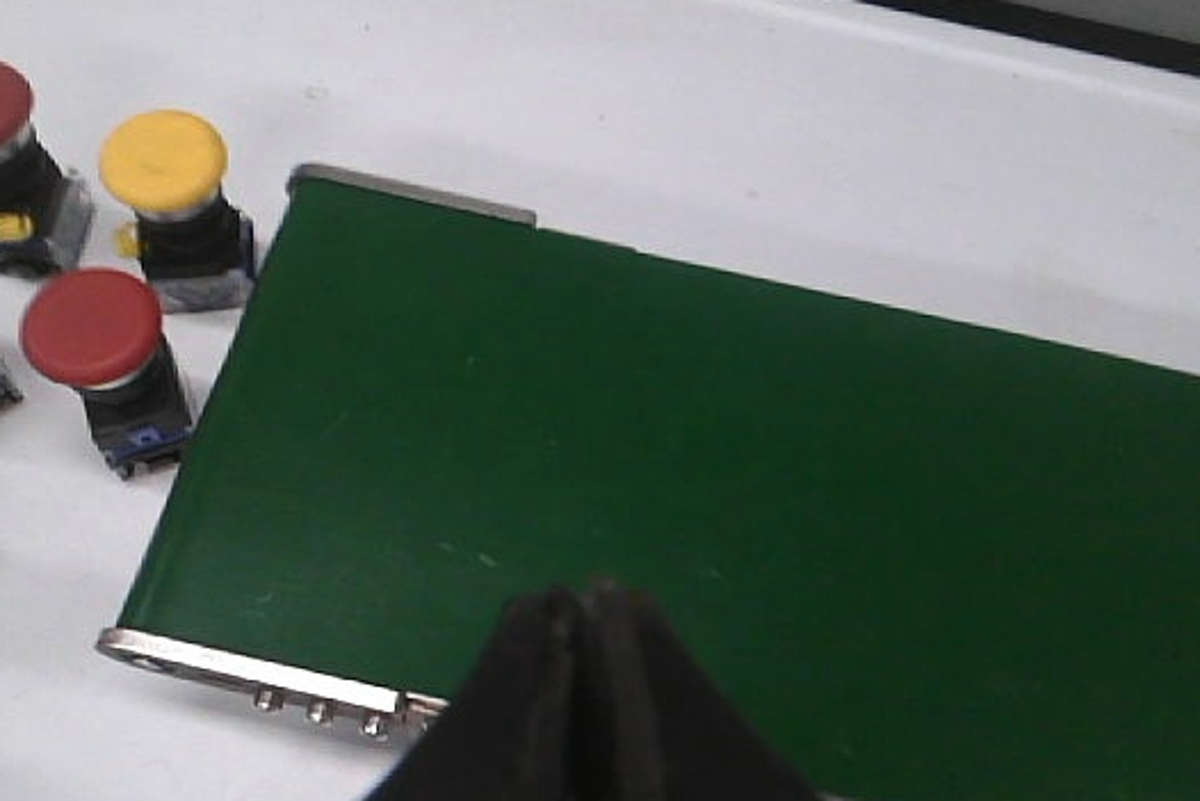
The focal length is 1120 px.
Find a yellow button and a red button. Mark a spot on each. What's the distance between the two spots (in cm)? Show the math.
Yellow button: pixel (160, 163), depth ≈ 34.4 cm
Red button: pixel (90, 329), depth ≈ 31.7 cm
Offset across the image ≈ 5.4 cm
Depth offset = 34.4 − 31.7 = 2.7 cm
Total distance = √(offset across the image² + depth offset²) = √(5.4² + 2.7²) = 6.0 cm
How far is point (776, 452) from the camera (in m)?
0.325
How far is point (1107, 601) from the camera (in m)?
0.313
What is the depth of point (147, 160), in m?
0.344
